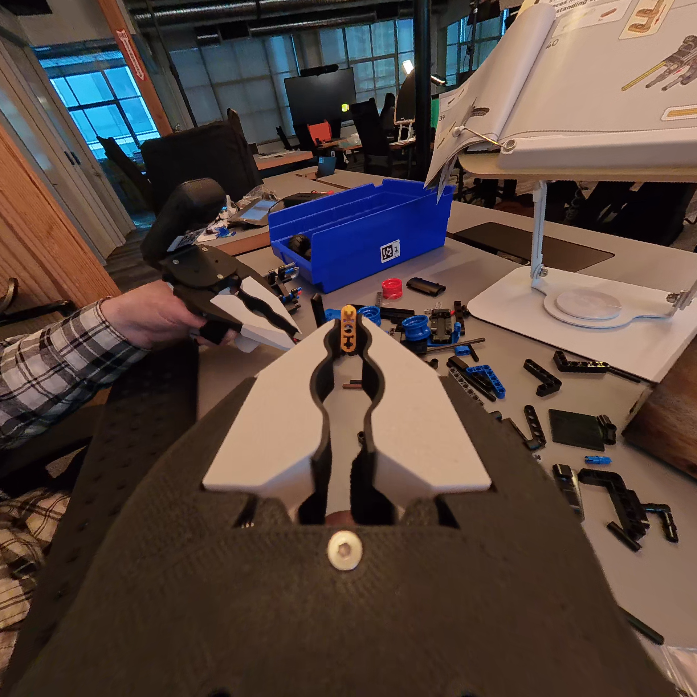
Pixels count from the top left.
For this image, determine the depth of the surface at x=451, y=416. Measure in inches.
3 in

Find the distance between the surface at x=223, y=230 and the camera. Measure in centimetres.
75 cm

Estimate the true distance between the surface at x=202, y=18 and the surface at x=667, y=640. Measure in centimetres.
768 cm

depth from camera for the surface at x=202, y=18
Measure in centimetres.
480 cm

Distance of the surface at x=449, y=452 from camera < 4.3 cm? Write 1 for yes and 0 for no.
0

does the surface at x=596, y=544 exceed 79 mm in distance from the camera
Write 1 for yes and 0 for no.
1

